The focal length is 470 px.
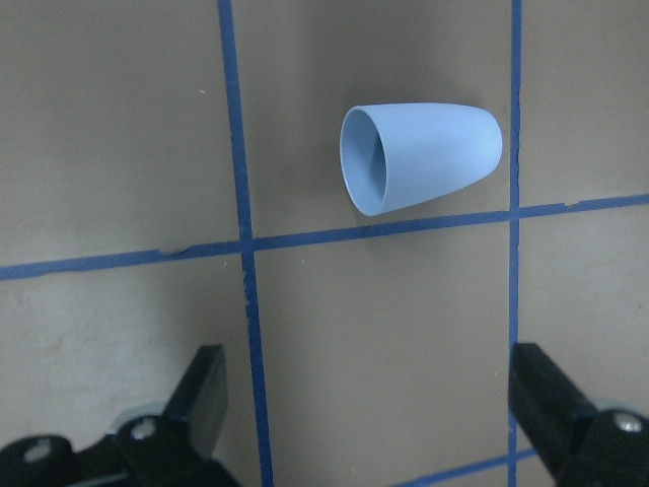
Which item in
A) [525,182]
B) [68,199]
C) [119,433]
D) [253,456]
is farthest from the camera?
[525,182]

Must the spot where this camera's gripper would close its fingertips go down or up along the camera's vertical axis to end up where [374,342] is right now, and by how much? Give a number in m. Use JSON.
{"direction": "down", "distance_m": 0.048}

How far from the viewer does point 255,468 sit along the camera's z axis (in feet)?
1.307

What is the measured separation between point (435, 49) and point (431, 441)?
0.347m

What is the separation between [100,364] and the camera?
351mm

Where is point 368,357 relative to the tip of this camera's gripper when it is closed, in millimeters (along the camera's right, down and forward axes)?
(19, 61, 251)

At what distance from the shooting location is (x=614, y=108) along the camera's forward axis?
0.437 metres

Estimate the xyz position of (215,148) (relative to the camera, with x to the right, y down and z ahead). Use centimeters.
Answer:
(-8.6, -6.9, 34.9)

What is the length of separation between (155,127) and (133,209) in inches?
2.39

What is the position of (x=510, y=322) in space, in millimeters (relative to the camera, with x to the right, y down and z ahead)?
(167, 75, 444)

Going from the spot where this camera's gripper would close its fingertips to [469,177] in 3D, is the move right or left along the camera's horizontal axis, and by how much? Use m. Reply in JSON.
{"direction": "right", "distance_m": 0.089}

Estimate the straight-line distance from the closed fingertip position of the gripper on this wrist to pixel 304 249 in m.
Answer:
0.226

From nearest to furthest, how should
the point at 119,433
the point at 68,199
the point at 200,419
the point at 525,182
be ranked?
the point at 119,433
the point at 200,419
the point at 68,199
the point at 525,182

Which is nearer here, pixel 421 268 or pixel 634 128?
pixel 421 268

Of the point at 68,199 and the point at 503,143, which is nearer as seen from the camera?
the point at 68,199

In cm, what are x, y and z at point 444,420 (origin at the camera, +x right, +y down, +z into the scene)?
(10.4, 16.6, 44.2)

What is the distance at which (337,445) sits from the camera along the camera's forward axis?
41.5cm

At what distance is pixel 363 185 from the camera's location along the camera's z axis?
37.1 cm

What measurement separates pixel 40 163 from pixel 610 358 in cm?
54.0

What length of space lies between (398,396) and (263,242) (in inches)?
7.30

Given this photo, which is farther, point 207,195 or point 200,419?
point 207,195

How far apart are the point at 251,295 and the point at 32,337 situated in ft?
0.513

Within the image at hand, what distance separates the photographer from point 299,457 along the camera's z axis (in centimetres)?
40.6

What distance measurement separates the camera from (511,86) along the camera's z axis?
0.406 m

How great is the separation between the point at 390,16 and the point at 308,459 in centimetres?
37.1

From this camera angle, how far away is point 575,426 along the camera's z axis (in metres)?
0.107

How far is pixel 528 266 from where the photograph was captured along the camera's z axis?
17.32 inches
